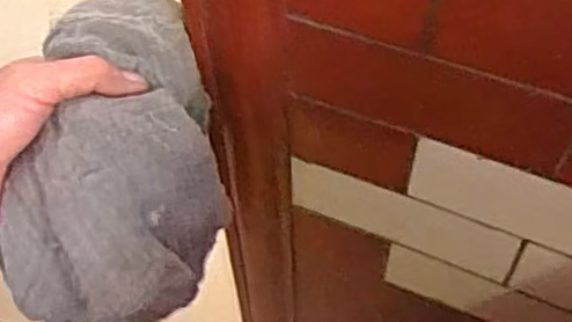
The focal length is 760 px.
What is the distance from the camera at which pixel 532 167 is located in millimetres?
373

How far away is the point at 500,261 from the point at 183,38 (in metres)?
0.22

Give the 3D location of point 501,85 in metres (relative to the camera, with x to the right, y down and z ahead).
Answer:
(0.096, -0.034, 0.337)

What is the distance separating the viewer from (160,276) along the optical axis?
33.4cm

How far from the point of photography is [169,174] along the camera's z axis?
1.157 ft

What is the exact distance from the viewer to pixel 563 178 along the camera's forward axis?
0.37m

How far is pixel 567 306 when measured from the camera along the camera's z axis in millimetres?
456

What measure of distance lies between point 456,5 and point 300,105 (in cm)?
12.4

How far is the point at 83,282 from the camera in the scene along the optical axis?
1.054ft

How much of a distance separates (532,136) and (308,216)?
191 millimetres

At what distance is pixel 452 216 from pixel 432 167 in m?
0.04

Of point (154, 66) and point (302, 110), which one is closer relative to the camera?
point (154, 66)

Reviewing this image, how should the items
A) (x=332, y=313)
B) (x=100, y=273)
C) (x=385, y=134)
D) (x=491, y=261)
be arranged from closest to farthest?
(x=100, y=273) < (x=385, y=134) < (x=491, y=261) < (x=332, y=313)

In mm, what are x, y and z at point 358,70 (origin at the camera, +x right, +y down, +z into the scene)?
(35, -45, 370)

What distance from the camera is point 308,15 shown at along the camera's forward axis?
35.3cm

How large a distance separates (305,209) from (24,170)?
213 mm

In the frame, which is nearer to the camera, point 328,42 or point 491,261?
point 328,42

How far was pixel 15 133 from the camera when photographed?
34.0 centimetres

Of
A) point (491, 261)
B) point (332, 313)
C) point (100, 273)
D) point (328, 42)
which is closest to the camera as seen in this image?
point (100, 273)

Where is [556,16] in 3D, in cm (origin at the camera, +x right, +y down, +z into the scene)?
(10.6, -5.7, 29.7)

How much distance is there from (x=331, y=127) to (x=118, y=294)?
0.506 ft

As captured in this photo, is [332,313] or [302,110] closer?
[302,110]

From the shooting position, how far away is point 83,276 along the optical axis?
321 millimetres
